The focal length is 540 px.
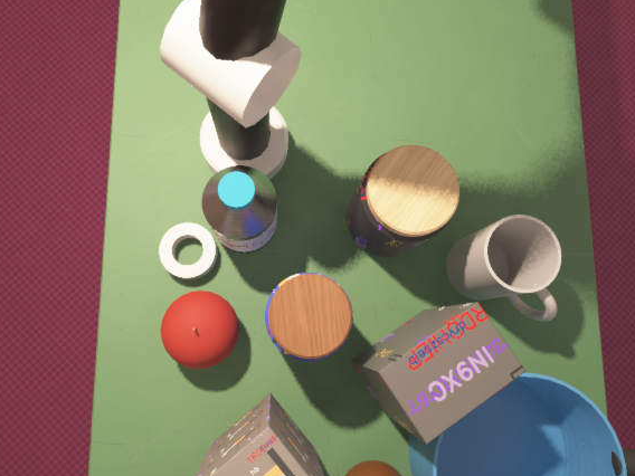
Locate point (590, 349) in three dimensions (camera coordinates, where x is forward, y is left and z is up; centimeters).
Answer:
(58.5, -29.2, -11.9)

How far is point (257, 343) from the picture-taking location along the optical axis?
0.558m

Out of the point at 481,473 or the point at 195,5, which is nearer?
the point at 195,5

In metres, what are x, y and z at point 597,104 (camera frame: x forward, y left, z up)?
(1.612, -0.824, 0.393)

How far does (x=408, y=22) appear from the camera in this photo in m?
0.634

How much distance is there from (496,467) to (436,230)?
262mm

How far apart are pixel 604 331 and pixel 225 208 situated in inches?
54.29

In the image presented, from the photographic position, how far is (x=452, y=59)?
0.630 m

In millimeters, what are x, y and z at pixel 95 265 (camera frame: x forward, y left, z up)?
(1418, 586, -72)

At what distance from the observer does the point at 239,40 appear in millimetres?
348

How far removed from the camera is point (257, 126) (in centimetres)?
47.7

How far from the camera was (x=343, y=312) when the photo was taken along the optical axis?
446mm

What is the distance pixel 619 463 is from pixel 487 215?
0.265 meters

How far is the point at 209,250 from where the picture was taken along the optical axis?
0.551 meters

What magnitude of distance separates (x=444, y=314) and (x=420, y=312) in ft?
0.348

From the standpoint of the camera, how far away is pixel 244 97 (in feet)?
1.214

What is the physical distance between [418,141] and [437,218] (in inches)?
6.80

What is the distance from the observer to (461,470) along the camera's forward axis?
54.9 centimetres
